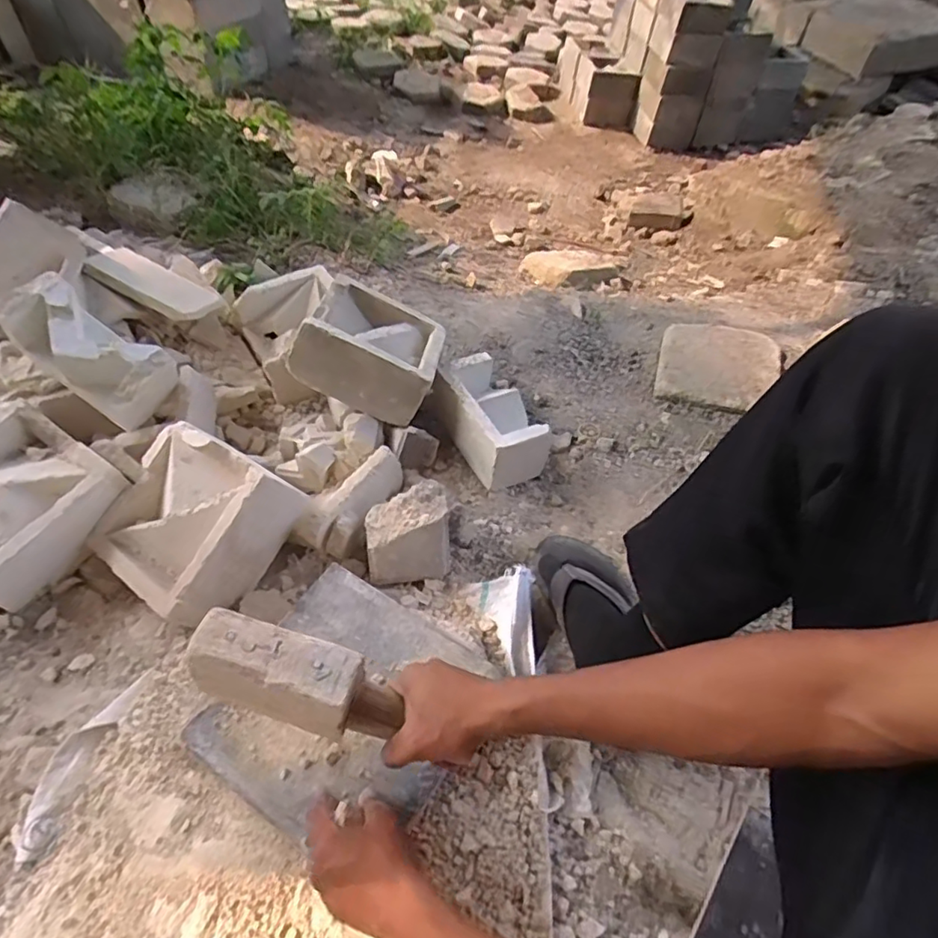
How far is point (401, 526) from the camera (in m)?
0.74
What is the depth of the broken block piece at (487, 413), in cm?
93.1
